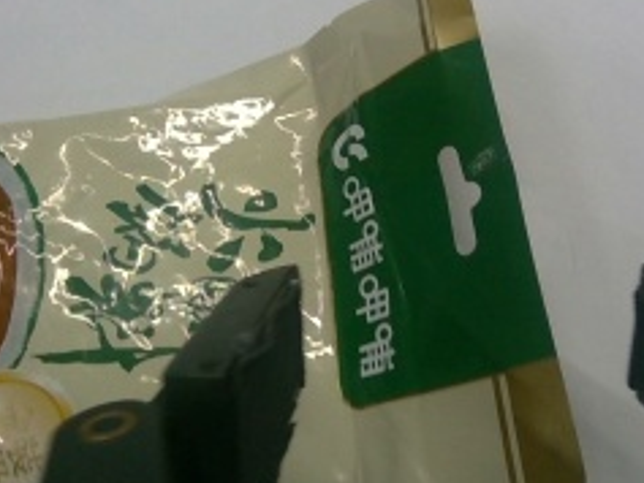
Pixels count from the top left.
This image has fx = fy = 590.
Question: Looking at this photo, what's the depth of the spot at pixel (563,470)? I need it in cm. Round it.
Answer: 9 cm

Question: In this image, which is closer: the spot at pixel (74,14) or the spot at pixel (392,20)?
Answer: The spot at pixel (392,20)

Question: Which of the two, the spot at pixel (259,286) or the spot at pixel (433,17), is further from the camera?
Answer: The spot at pixel (433,17)

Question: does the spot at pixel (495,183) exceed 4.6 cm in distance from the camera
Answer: Yes

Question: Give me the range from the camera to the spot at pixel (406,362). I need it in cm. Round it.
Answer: 12 cm

